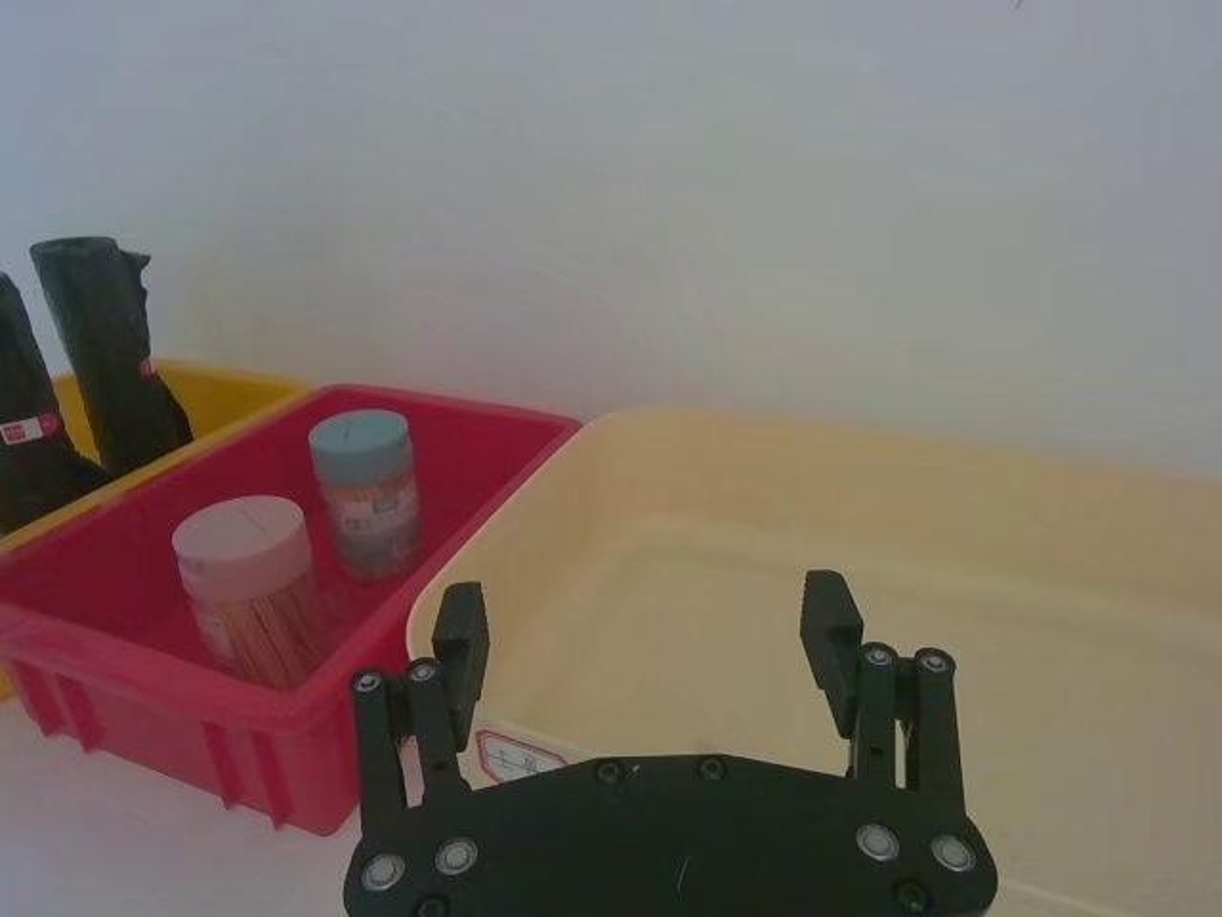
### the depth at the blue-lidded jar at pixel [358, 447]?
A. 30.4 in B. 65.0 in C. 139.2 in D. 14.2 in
D

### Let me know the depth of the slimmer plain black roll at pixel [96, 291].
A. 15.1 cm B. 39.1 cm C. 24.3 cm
B

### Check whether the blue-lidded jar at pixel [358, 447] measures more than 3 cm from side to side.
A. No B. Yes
B

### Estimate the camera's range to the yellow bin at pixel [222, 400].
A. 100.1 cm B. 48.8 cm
B

